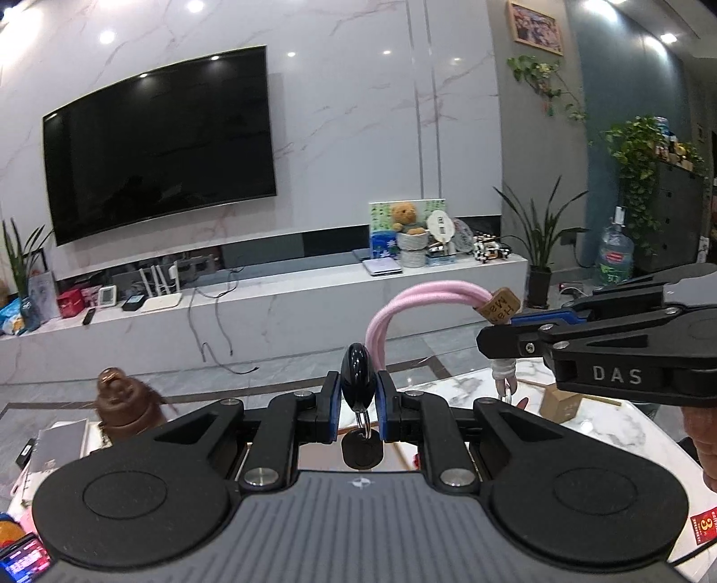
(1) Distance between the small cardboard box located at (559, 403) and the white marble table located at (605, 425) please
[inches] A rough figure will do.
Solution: 5 in.
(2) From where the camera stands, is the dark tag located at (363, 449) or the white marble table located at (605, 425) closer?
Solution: The dark tag.
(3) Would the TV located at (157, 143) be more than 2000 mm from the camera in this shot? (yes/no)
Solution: No.
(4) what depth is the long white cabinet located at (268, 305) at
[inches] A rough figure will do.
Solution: 53 in.
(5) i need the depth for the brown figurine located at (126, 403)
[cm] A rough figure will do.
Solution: 36 cm.
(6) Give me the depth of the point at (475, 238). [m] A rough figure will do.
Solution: 1.64 m.
